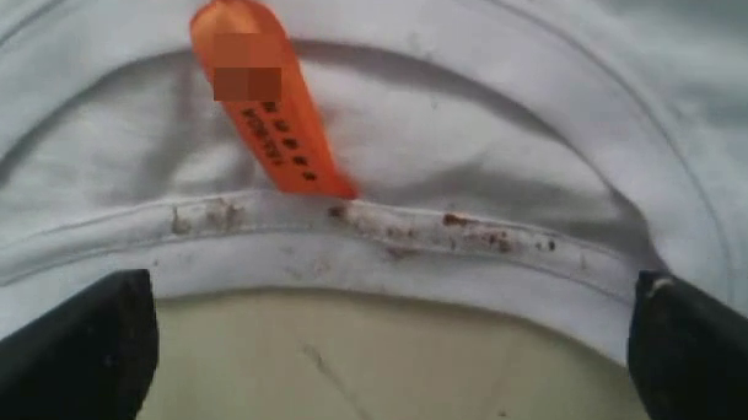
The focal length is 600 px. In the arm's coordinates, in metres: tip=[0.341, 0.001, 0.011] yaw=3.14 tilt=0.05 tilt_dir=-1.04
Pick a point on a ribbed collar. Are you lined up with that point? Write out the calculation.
Ribbed collar: at (405, 254)
Going straight down, the gripper lands at: (400, 236)
Error right in the picture ≈ 0.001 m
Error up in the picture ≈ -0.005 m
Picture right, in the arm's axes = (cos(yaw), sin(yaw)) = (cos(3.14), sin(3.14)) = (-1.000, 0.002)
Picture up, in the arm's axes = (-sin(yaw), cos(yaw)) = (-0.002, -1.000)
Move = error right × picture right + error up × picture up = 0.001 × (-1.000, 0.002) + (-0.005) × (-0.002, -1.000) = (-0.001, 0.005) m
Goal = tip + move = (0.341, 0.001) + (-0.001, 0.005) = (0.340, 0.006) m
Length of the move = √((-0.001)² + 0.005²) = 0.005 m
Lined up (within 0.02 m)? 0.005 < 0.02, so yes
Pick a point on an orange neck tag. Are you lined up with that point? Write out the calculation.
Orange neck tag: at (263, 93)
Going straight down, the gripper lands at: (400, 236)
Error right in the picture ≈ -0.029 m
Error up in the picture ≈ 0.039 m
Picture right, in the arm's axes = (cos(yaw), sin(yaw)) = (cos(3.14), sin(3.14)) = (-1.000, 0.002)
Picture up, in the arm's axes = (-sin(yaw), cos(yaw)) = (-0.002, -1.000)
Move = error right × picture right + error up × picture up = -0.029 × (-1.000, 0.002) + 0.039 × (-0.002, -1.000) = (0.029, -0.039) m
Goal = tip + move = (0.341, 0.001) + (0.029, -0.039) = (0.370, -0.038) m
Length of the move = √(0.029² + (-0.039)²) = 0.049 m
Lined up (within 0.02 m)? 0.049 ≥ 0.02, so no
